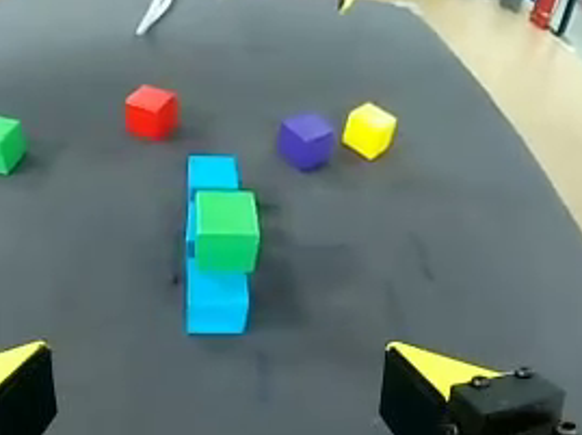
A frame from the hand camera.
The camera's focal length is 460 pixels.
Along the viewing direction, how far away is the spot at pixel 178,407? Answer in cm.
20.5 centimetres

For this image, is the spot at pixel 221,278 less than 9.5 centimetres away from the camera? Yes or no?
no

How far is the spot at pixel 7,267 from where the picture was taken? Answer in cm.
23.6 centimetres

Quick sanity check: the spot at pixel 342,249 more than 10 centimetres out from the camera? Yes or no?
yes

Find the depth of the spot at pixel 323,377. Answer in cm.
23.2 centimetres

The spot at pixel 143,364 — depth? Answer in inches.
8.5 inches

